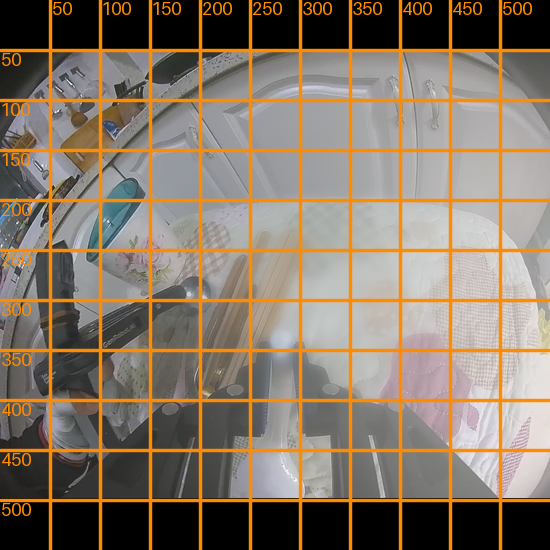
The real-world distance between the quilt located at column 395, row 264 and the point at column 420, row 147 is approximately 34 cm.
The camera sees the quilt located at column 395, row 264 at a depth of 17 cm.
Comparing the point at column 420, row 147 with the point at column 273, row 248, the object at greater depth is the point at column 420, row 147.
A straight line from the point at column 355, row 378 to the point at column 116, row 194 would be 38 cm long.
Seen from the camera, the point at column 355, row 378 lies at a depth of 14 cm.
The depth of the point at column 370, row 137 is 31 cm.
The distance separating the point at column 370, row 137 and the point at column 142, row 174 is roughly 71 cm.
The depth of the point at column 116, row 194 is 22 cm.
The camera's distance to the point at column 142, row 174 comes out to 54 cm.
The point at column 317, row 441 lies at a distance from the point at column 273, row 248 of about 19 cm.
